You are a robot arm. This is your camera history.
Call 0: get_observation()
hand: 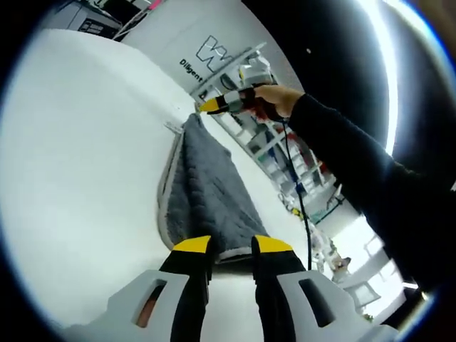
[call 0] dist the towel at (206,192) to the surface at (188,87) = 258 cm.
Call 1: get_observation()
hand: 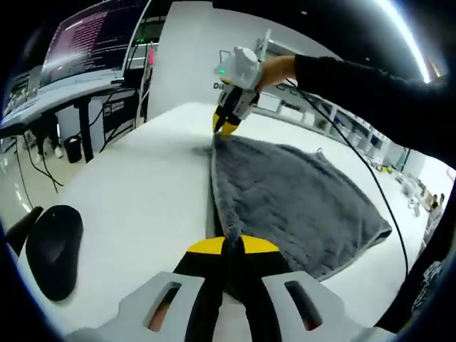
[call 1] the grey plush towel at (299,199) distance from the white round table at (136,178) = 23 cm.
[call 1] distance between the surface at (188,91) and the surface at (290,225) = 294 cm.
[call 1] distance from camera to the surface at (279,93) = 271 cm.
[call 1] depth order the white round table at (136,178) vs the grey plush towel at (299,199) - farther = The grey plush towel.
